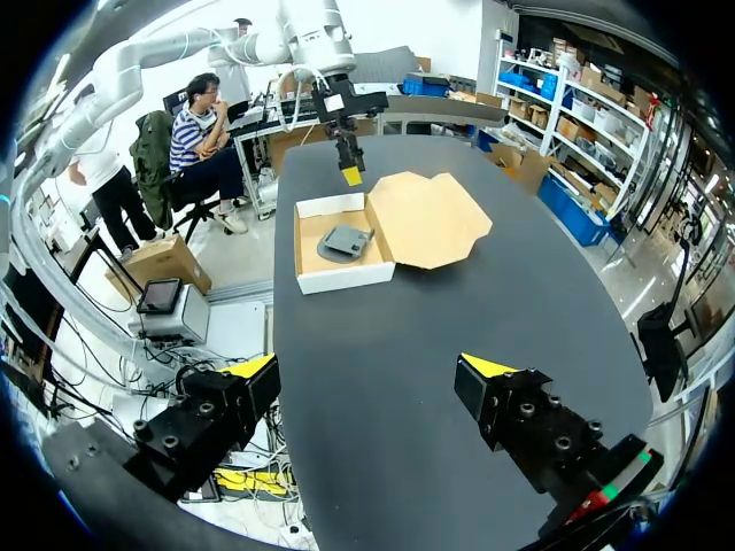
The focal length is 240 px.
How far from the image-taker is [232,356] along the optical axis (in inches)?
36.80

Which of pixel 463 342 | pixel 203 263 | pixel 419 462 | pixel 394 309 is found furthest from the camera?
pixel 203 263

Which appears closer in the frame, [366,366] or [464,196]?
[366,366]

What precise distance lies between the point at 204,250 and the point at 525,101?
381.5cm

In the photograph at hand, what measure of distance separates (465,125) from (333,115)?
3.079m

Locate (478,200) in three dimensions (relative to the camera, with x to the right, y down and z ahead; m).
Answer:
(0.270, -0.191, 0.543)

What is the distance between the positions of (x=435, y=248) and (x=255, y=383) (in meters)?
0.322

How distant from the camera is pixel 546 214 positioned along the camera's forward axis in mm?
534

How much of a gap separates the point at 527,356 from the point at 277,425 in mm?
898

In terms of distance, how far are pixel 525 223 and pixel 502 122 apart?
2.276 m

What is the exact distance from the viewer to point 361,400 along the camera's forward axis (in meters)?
0.264

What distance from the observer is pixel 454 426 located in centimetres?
24.0

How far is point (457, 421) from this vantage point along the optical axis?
0.244 metres

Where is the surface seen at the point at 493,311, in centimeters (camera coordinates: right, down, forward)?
(19.3, 5.6, 34.4)

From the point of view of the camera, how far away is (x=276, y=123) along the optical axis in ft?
3.802

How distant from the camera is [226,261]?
1.410 meters

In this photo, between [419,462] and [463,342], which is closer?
[419,462]

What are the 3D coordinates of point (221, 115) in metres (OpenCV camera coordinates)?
(-0.949, -1.023, 1.060)

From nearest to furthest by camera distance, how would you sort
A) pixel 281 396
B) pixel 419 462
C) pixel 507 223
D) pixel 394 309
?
pixel 419 462
pixel 281 396
pixel 394 309
pixel 507 223

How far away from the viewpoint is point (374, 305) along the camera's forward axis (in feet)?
1.151

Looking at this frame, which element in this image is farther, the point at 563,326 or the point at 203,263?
the point at 203,263

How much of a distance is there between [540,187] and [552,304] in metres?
2.406

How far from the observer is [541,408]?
0.056 meters
